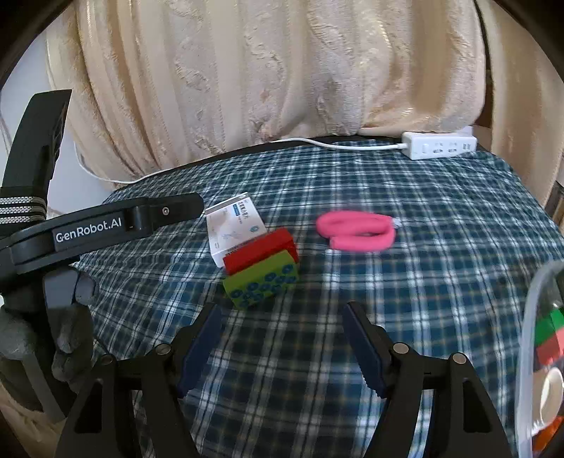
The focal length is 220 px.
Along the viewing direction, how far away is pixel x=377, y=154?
341mm.

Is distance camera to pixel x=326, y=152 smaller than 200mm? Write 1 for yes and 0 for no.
0

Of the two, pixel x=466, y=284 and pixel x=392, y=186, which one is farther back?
Pixel x=392, y=186.

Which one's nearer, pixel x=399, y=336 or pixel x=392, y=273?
Pixel x=399, y=336.

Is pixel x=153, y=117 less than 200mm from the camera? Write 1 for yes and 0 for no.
0

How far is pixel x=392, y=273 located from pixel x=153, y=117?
618mm.

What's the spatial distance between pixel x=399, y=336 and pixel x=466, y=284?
86mm.

